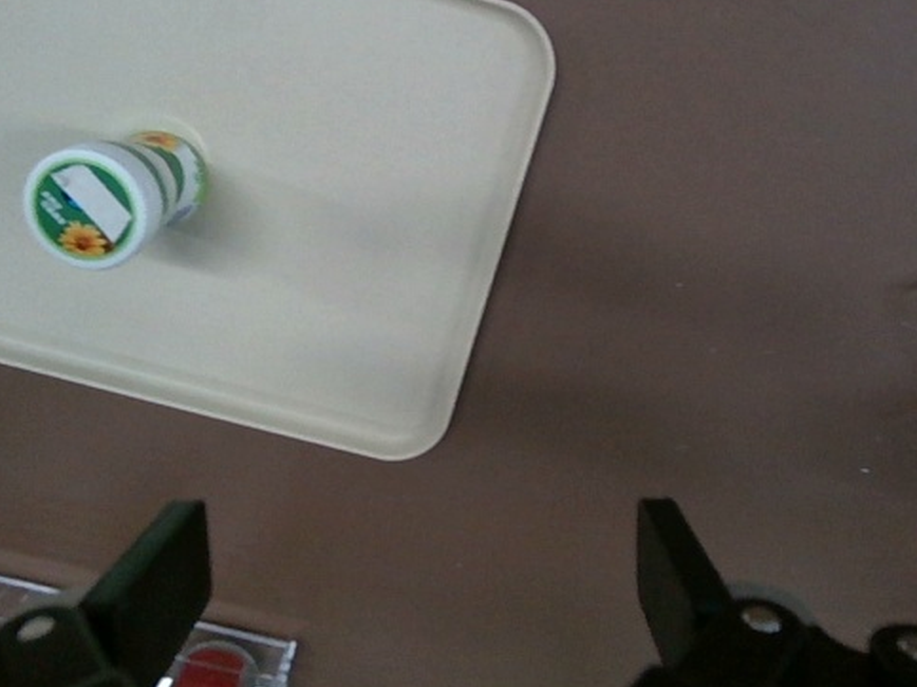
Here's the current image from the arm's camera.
<question>Must the jaws be moved left so they line up with the tray seen at [42, 6]? Return a boolean.</question>
<answer>True</answer>
<question>find the forward offset of the tray seen at [42, 6] from the fingertips along the approach axis
Reply in plain English.</question>
<answer>In the gripper's forward direction, the gap from the tips to the tray seen at [42, 6] measures 23.9 cm.</answer>
<question>Up or down from the gripper's aim in the wrist cam: how far to the tray seen at [42, 6]? Reply in plain English.</question>
<answer>In the gripper's own frame, the tray seen at [42, 6]'s up/down displacement from the approach line is 15.1 cm up.</answer>
